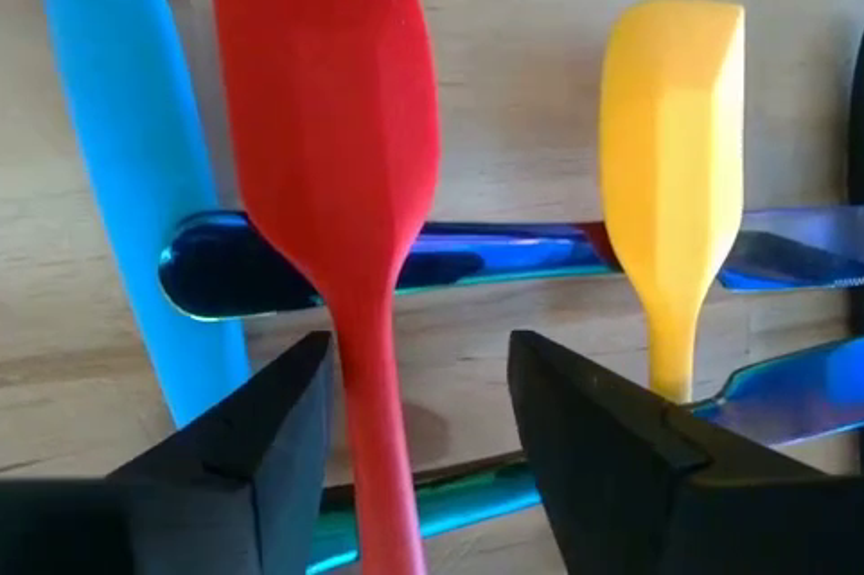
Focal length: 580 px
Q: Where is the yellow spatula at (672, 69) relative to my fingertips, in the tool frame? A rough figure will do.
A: 2 in to the right / 2 in up / 1 in forward.
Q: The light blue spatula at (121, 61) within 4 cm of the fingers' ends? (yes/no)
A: No.
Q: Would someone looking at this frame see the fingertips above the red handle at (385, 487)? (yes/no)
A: Yes.
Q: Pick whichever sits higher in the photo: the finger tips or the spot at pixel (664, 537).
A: The finger tips.
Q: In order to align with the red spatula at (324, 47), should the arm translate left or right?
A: Left.
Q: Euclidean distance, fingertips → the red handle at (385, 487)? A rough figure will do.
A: About 1 in.
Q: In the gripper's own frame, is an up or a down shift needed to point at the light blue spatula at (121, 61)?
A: Up.
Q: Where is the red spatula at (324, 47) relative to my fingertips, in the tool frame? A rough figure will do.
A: 1 in to the left / 2 in up / 1 in forward.
